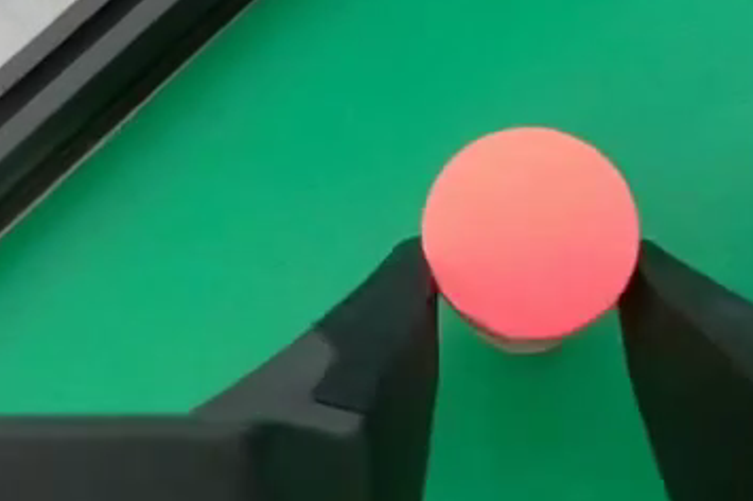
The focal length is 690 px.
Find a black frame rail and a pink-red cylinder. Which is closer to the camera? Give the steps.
Black frame rail: pixel (102, 45), depth ≈ 15.7 cm
Pink-red cylinder: pixel (529, 232), depth ≈ 9.1 cm
Depths: 9.1 < 15.7
Closer to the camera: pink-red cylinder
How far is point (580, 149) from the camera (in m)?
0.096
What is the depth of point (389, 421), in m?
0.068
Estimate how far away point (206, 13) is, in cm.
16.8
